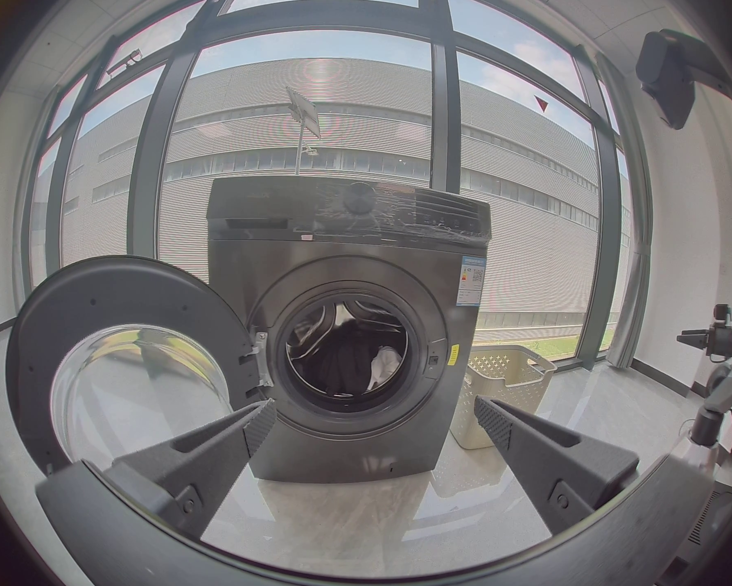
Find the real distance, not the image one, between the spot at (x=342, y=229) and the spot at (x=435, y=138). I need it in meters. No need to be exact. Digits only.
0.86
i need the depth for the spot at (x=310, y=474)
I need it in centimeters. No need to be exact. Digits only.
51
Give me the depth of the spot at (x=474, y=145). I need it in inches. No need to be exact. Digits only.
35
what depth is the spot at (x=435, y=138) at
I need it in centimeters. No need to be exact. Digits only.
85
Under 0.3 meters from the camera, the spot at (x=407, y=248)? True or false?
false
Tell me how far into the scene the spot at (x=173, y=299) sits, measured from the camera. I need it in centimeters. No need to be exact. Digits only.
24
